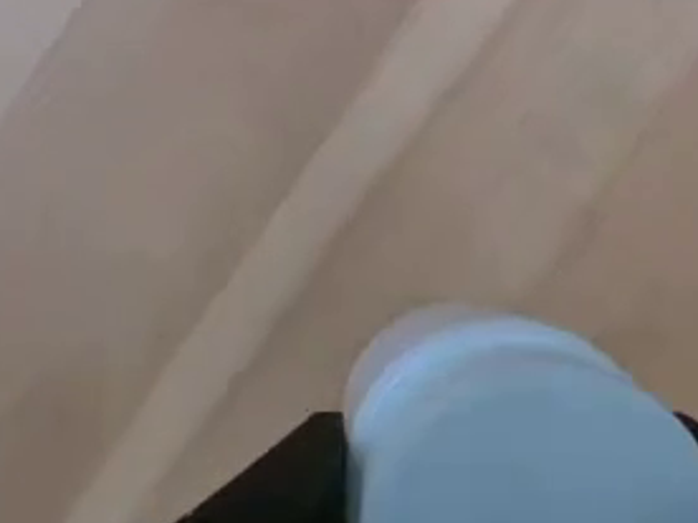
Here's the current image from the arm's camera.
Less than 270 millimetres between the lens and the point at x=84, y=54?
Answer: yes
Less than 300 millimetres between the lens and the point at x=67, y=314?
Answer: yes
Less than 200 millimetres between the lens and the point at x=145, y=162?
Answer: yes
Less than 90 millimetres between the lens and the point at x=107, y=347?
Answer: no
Less than 100 millimetres between the lens and the point at x=294, y=491?
Answer: yes
Less than 400 millimetres between the lens and the point at x=211, y=102?
Answer: yes
